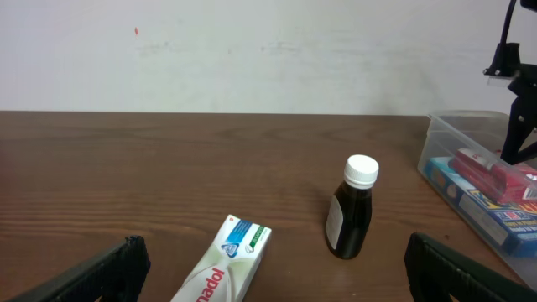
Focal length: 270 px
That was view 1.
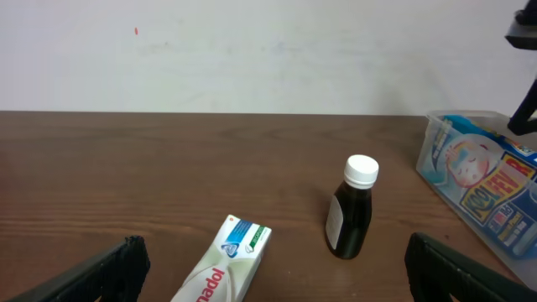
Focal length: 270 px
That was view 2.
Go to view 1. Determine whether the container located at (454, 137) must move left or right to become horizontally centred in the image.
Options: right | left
left
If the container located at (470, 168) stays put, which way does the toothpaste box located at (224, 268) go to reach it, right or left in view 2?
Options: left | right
right
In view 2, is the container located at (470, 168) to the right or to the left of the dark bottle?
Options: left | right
right
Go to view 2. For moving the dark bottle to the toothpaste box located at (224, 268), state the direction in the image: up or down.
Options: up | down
down
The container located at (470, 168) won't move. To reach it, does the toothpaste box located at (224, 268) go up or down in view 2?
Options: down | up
up
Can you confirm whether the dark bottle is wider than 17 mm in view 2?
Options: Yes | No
Yes
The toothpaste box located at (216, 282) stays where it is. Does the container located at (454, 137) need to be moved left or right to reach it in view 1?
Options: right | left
left
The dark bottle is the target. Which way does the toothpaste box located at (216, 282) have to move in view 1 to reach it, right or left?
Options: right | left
right
